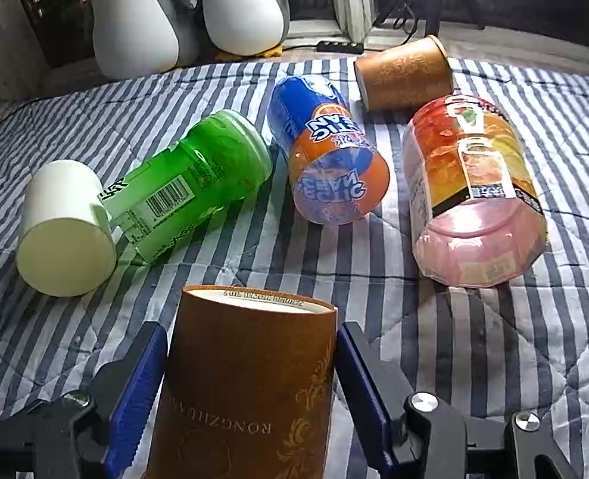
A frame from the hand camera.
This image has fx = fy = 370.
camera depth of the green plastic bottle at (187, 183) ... 233 millimetres
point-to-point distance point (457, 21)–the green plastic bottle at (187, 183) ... 527 millimetres
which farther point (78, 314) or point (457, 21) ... Point (457, 21)
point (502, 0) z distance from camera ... 434 millimetres
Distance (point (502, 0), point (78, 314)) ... 700 millimetres
